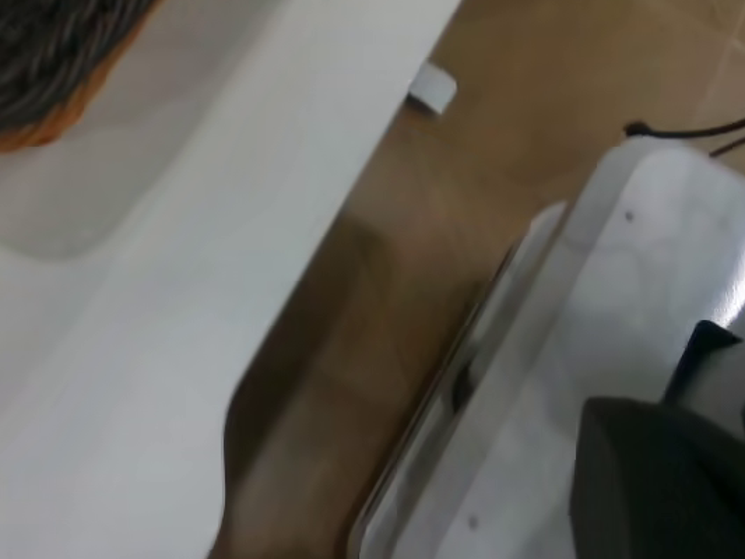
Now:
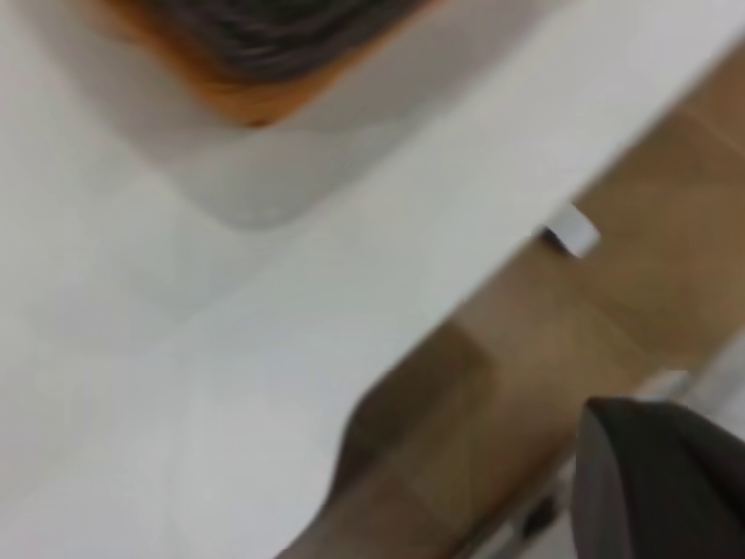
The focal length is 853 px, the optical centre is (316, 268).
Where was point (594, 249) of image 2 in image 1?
[455, 101]
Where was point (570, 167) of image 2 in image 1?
[383, 87]
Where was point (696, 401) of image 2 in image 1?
[574, 248]
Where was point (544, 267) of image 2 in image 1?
[413, 133]
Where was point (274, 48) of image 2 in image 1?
[6, 98]
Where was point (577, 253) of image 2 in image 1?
[441, 109]
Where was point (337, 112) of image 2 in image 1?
[128, 99]
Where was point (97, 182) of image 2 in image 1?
out of view
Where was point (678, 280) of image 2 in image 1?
[540, 108]
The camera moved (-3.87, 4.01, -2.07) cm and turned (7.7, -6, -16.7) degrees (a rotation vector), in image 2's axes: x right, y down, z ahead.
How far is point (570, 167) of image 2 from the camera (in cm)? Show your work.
Match in image 1: (383, 87)
Lens distortion: small
With the camera's turn undone = (383, 87) rotated by (-7.7, 6, 16.7) degrees = (504, 240)
Parallax in y = 240 - 167 = 73 px
Pixels from centre = 240 - 268 = -28 px
Depth = (focal length × move down - pixels from centre × move ahead) / parallax = (853 × 4.01 - (-28) × (-2.07)) / 73 = (3420.53 - 57.96) / 73 = 3362.57 / 73 = 46.1 cm
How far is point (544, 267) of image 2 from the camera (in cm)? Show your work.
Match in image 1: (413, 133)
Lens distortion: small
With the camera's turn undone = (413, 133) rotated by (-7.7, 6, 16.7) degrees = (521, 293)
Parallax in y = 293 - 267 = 26 px
Pixels from centre = 293 - 268 = 25 px
Depth = (focal length × move down - pixels from centre × move ahead) / parallax = (853 × 4.01 - 25 × (-2.07)) / 26 = (3420.53 - (-51.75)) / 26 = 3472.28 / 26 = 133.5 cm
